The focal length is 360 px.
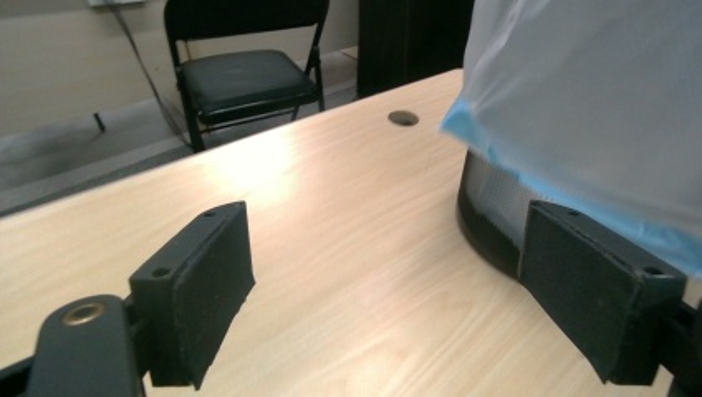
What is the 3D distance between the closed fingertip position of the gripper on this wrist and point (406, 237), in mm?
280

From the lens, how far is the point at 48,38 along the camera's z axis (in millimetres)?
1160

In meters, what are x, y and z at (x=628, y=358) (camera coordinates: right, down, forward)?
(0.052, 0.030, 0.067)

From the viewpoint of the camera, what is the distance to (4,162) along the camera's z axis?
140.9 centimetres

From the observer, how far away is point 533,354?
29.8cm

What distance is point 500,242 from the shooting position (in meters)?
0.362

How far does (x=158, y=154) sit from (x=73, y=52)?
1.471ft

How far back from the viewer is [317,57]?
3.960 ft

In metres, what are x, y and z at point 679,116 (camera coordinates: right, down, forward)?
(0.179, -0.045, 0.194)

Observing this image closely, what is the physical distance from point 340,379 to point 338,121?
0.383m

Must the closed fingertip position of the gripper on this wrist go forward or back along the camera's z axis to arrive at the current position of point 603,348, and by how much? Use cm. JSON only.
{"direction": "back", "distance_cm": 4.4}

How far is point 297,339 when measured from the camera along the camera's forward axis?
299 millimetres

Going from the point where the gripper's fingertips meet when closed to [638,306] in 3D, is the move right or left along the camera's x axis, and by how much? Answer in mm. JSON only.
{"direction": "right", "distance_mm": 41}

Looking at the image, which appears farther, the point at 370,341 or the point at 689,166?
the point at 370,341

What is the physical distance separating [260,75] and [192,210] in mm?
946

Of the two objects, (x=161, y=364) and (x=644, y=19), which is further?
(x=644, y=19)

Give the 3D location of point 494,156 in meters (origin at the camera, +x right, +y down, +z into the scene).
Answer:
(0.103, -0.031, 0.259)

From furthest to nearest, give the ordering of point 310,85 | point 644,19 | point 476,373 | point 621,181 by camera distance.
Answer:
point 310,85 → point 476,373 → point 621,181 → point 644,19

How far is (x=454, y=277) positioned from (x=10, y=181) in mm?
1703

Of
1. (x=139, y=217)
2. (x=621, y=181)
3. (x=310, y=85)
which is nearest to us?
(x=621, y=181)

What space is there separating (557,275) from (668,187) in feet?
0.612

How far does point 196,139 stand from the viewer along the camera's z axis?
1.180 metres

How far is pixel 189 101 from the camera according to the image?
3.693 ft

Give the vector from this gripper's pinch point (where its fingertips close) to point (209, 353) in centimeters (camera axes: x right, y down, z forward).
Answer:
(-3.9, 2.5, -3.9)

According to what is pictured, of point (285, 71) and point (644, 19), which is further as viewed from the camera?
point (285, 71)

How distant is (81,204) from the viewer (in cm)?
39.9

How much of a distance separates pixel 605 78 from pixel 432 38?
1.564 m
